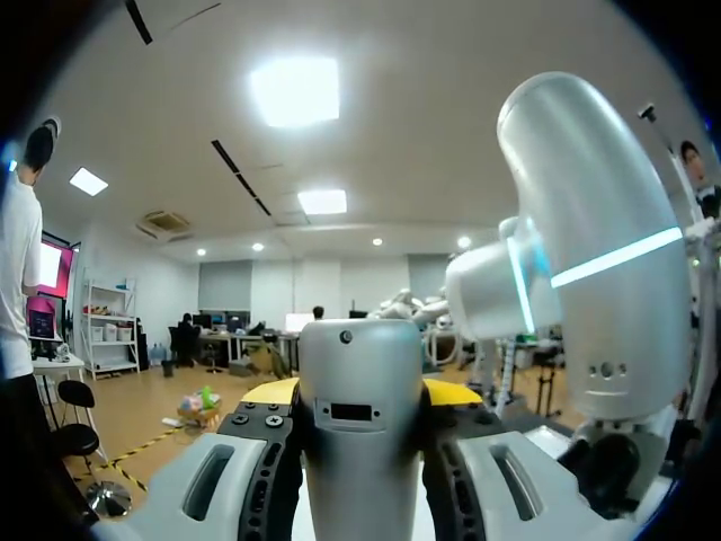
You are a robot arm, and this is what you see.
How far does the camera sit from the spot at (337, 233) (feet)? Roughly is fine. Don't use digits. thirteen feet
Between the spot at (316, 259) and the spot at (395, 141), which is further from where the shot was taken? the spot at (316, 259)
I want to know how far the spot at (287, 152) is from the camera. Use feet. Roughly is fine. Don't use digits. seven feet
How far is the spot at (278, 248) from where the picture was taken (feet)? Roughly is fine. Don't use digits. fifteen feet
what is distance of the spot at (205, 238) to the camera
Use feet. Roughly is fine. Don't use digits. twelve feet
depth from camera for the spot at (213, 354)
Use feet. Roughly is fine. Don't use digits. thirteen feet
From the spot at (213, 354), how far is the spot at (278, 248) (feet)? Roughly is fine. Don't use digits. nine feet
